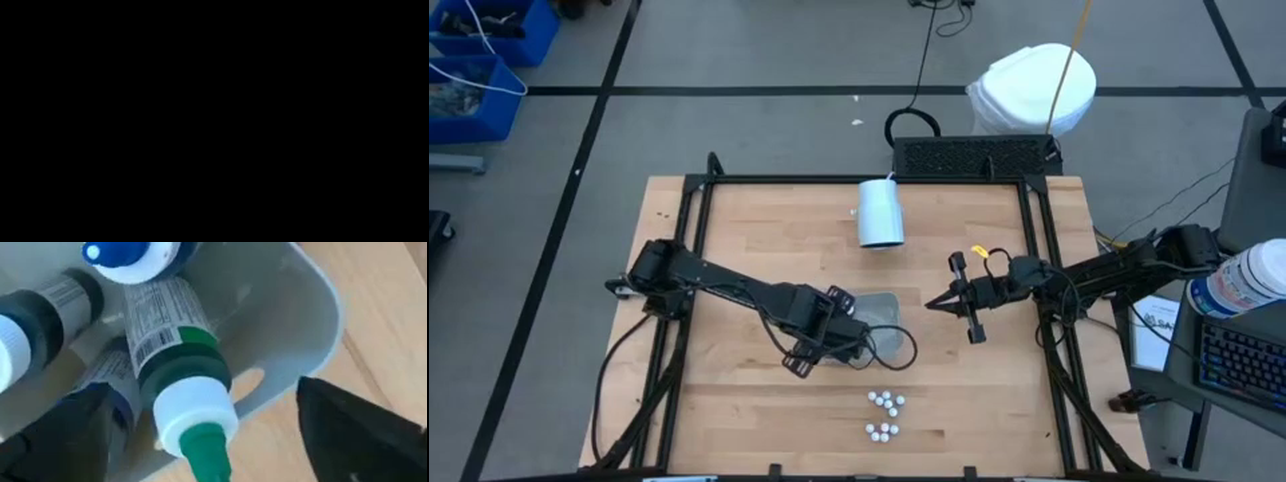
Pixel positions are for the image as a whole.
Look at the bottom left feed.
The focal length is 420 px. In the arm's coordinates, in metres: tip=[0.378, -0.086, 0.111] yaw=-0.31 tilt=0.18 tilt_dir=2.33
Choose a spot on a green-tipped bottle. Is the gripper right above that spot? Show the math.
Green-tipped bottle: at (185, 384)
Going straight down, the gripper lands at: (207, 362)
Error right in the image ≈ -0.005 m
Error up in the image ≈ -0.004 m
Image right, in the arm's axes = (cos(yaw), sin(yaw)) = (cos(-0.31), sin(-0.31)) = (0.952, -0.305)
Image up, in the arm's axes = (-sin(yaw), cos(yaw)) = (0.305, 0.952)
Move = error right * image right + error up * image up = -0.005 * (0.952, -0.305) + (-0.004) * (0.305, 0.952) = (-0.006, -0.002) m
Target = tip + move = (0.378, -0.086) + (-0.006, -0.002) = (0.372, -0.088) m
Length of the move = sqrt((-0.006)^2 + (-0.002)^2) = 0.006 m
Lined up (within 0.02 m)? 0.006 < 0.02, so yes
